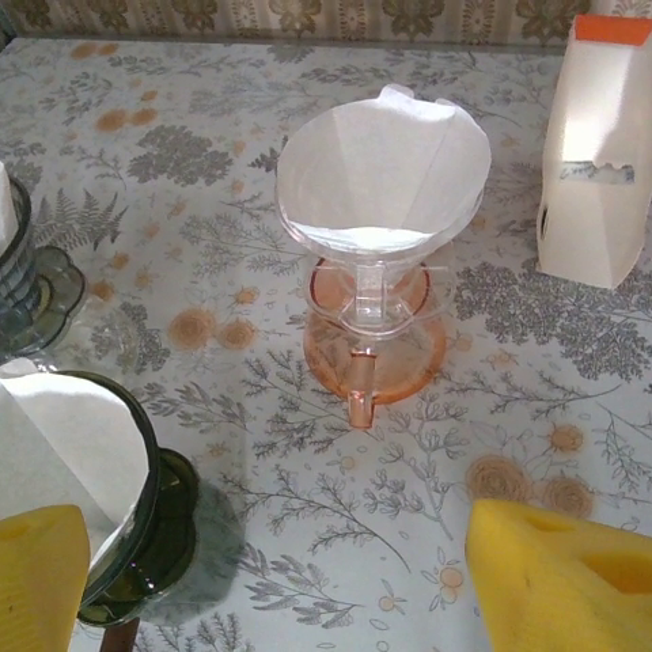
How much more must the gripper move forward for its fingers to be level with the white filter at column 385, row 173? Around 0.225 m.
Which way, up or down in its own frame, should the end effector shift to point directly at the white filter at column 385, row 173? Up.
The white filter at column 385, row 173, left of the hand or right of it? Right.
